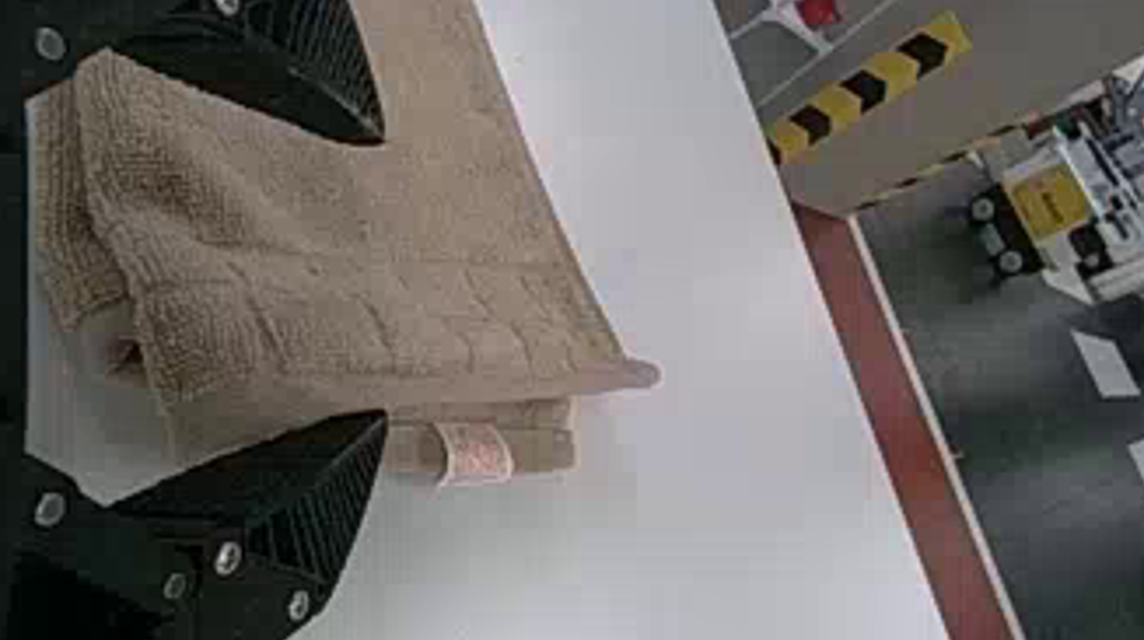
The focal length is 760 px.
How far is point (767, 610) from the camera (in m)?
0.357
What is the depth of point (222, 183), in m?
0.232
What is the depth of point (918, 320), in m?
3.452
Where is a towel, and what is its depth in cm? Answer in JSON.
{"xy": [299, 278], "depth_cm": 23.9}
